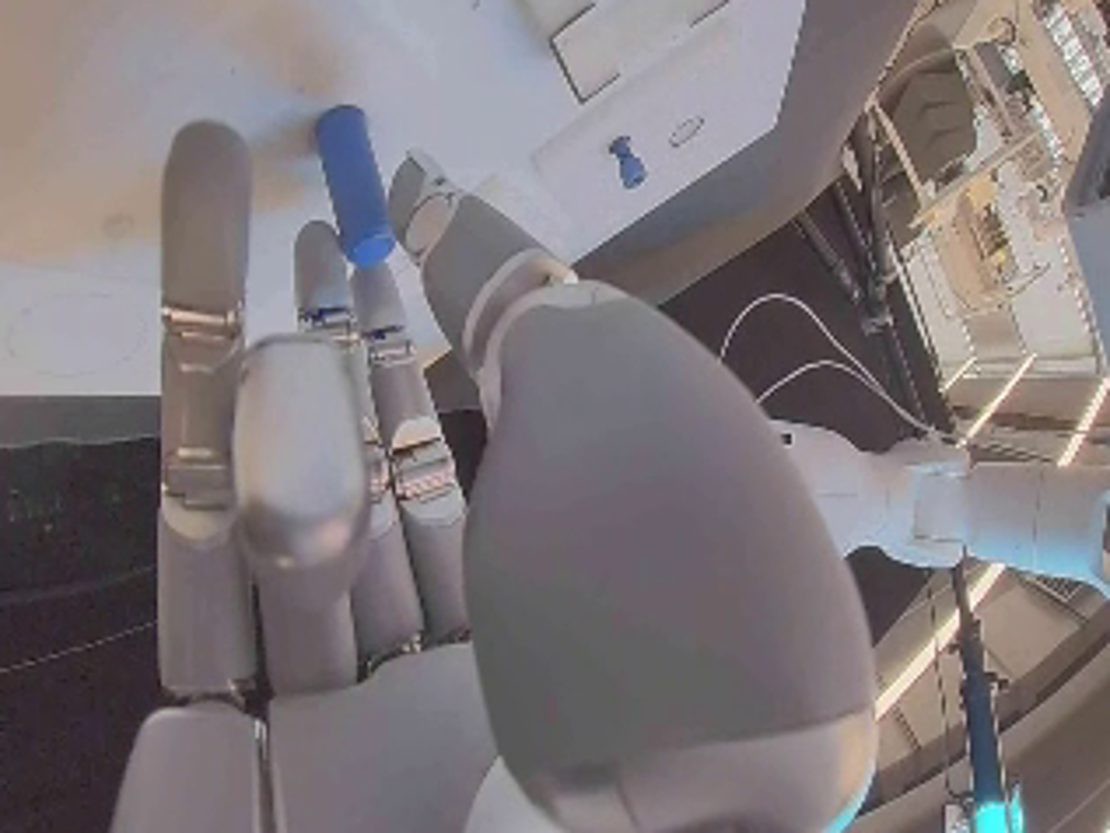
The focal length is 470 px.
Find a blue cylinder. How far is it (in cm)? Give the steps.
Pixel: (344, 148)
Edge pixels: (336, 110), (373, 263)
Apparent size = sqrt((373 - 336)**2 + (263 - 110)**2) = 157 px
Real size ~ 4.4 cm
Depth = focal length * real size / apparent size = 470 * 4.4 / 157 = 13.2 cm
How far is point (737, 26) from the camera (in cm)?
18.7
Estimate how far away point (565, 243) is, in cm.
32.0
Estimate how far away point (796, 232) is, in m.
0.696
